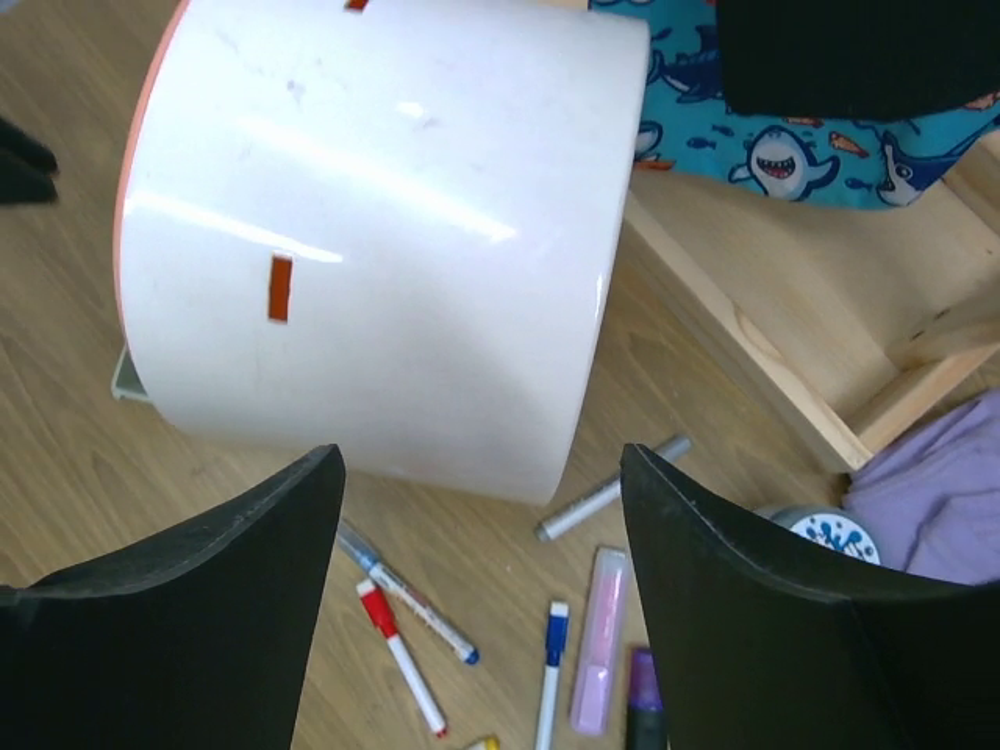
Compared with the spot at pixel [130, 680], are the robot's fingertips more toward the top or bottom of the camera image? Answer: The robot's fingertips are nearer the top of the camera image than the spot at pixel [130, 680].
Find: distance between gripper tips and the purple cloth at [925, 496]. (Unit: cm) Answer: That's about 37.1cm.
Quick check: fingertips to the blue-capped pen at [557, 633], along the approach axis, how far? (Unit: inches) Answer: 1.9in forward.
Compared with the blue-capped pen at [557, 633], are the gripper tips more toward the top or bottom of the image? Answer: The gripper tips are closer to the top edge than the blue-capped pen at [557, 633].
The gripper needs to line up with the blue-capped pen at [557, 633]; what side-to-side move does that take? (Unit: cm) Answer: Looks like 4.1cm right.
